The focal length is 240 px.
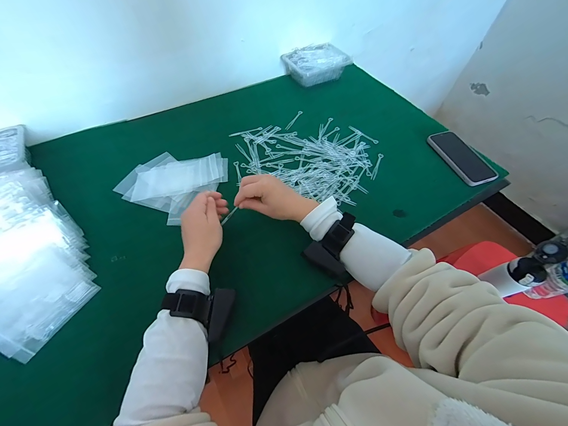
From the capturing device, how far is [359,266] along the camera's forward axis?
384 mm

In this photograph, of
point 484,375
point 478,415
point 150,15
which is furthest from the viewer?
point 150,15

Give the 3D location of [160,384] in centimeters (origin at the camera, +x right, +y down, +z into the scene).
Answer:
(-14.3, 19.8, 27.8)

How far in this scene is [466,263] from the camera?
0.856 m

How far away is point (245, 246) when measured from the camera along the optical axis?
51.9 centimetres

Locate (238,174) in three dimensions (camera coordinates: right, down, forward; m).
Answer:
(-0.099, -0.083, 0.525)

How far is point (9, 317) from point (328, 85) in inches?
33.97

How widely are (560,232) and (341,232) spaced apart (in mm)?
1453

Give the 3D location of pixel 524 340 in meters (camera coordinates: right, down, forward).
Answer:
(0.214, 0.114, 0.215)

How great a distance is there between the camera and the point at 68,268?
377 millimetres

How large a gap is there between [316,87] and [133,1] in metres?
0.568

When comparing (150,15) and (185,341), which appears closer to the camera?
(185,341)

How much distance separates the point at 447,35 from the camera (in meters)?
1.017

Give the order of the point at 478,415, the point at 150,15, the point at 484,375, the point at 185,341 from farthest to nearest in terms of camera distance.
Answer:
1. the point at 150,15
2. the point at 185,341
3. the point at 484,375
4. the point at 478,415

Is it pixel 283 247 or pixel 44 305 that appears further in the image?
pixel 283 247

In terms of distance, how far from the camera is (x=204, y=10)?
72.1 centimetres

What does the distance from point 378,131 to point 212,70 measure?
23.34 inches

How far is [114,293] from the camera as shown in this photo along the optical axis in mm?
651

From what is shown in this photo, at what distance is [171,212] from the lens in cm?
46.2

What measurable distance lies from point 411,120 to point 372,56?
502mm

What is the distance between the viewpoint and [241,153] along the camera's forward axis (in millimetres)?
563

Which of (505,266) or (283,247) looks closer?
(283,247)

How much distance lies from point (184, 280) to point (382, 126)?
61.3cm
